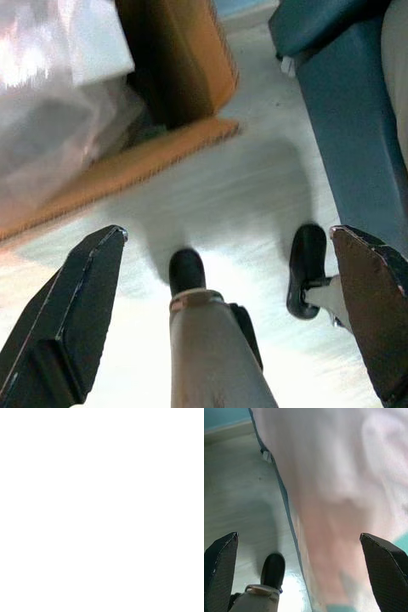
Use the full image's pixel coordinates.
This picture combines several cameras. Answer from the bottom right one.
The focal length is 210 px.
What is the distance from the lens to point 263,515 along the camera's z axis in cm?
65.1

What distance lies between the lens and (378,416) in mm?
144

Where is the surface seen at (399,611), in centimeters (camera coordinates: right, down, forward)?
(3.5, 3.8, 8.1)

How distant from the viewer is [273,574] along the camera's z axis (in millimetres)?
586

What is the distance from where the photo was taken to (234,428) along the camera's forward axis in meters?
0.638

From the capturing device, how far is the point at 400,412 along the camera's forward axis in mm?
147

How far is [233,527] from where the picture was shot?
2.091ft

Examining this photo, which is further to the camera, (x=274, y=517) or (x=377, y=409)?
(x=274, y=517)

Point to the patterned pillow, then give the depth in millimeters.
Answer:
(349,484), 145 millimeters

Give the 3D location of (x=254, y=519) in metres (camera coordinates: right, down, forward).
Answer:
(-0.165, 0.029, 0.647)

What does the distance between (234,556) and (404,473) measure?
116 millimetres

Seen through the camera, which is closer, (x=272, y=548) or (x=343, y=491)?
(x=343, y=491)

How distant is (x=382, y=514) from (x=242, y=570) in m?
0.578

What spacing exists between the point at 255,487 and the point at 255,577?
28.7cm

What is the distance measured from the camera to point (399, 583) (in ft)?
0.267

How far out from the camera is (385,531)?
0.137m

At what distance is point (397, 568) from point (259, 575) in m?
0.606

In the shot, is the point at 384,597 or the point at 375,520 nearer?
the point at 384,597
